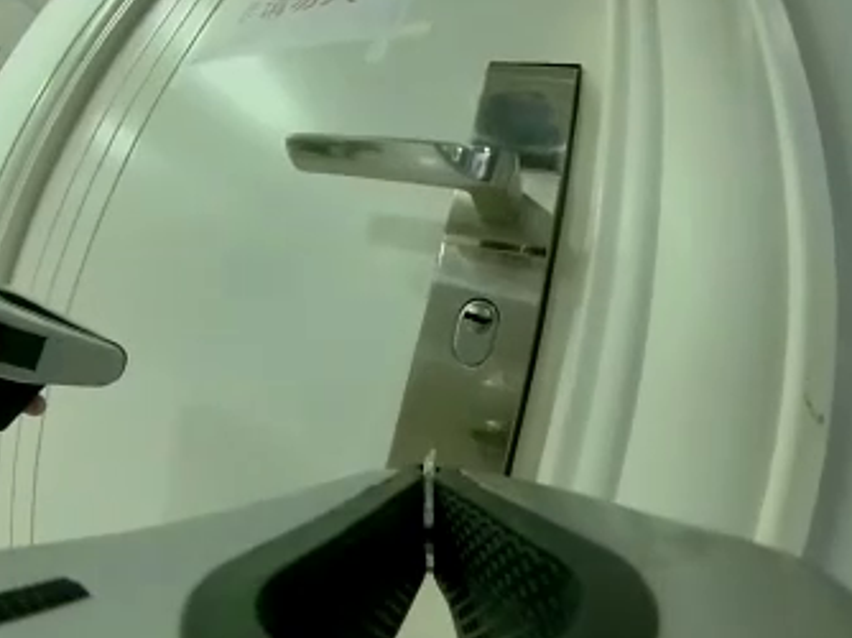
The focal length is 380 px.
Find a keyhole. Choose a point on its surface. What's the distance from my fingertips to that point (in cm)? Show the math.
Where the fingertips would meet: at (407, 469), depth ≈ 10.7 cm
Keyhole: at (478, 322), depth ≈ 22.1 cm
Forward = object depth − fingertip depth = 22.1 − 10.7 = 11.4 cm
Right of the fingertips ≈ 3.4 cm
Down from the fingertips ≈ -3.3 cm
Total distance = √(forward² + right² + down²) = √(11.4² + 3.4² + (-3.3)²) = 12.3 cm
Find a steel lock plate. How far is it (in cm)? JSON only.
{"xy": [465, 404], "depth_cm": 21.2}
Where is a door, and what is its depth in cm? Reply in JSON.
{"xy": [223, 29], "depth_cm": 42.4}
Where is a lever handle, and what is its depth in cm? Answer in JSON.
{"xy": [391, 154], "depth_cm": 19.6}
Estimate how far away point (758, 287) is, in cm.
14.9
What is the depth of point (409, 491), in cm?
9.5
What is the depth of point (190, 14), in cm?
48.2
